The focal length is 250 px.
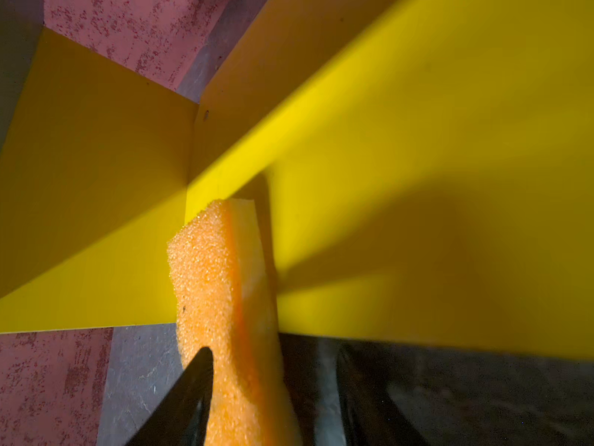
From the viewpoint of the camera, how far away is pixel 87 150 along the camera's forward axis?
0.554ft

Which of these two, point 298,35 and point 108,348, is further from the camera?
point 108,348

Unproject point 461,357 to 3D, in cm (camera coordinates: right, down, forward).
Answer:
(4.6, 3.6, 7.8)

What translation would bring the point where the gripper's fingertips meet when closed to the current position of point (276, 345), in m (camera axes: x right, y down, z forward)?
(0.002, 0.002, 0.015)

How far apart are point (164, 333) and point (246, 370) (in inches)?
7.06

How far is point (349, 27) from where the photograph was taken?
110 millimetres

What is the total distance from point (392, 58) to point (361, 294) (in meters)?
0.080

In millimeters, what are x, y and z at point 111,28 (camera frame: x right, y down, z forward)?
(-246, -242, 300)

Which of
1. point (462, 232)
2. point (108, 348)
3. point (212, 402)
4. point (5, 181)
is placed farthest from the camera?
point (108, 348)

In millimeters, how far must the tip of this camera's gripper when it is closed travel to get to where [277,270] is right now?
36

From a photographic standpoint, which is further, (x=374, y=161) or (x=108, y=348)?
(x=108, y=348)

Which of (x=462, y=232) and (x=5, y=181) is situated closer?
(x=462, y=232)

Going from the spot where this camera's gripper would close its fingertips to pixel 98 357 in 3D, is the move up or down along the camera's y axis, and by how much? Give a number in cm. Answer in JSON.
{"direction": "down", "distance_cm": 18.0}

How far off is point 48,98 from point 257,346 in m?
0.214

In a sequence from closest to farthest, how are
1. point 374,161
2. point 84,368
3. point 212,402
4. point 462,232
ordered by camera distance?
1. point 462,232
2. point 374,161
3. point 212,402
4. point 84,368

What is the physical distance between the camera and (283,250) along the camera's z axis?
11.7cm

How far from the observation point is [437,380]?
81mm

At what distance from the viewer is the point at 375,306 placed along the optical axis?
84mm

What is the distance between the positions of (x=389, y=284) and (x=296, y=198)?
0.175 ft

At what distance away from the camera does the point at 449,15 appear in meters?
0.081

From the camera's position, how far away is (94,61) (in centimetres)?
18.4

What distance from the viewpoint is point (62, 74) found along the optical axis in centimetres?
16.7

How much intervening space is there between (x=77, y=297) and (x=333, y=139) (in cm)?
18.3

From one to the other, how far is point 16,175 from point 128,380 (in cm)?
26.1

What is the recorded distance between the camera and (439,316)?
0.072 meters

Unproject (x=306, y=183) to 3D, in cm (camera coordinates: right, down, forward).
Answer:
(0.4, -1.7, 11.3)

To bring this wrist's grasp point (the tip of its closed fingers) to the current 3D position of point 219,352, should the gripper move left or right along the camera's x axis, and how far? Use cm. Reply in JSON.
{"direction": "left", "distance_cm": 2.4}
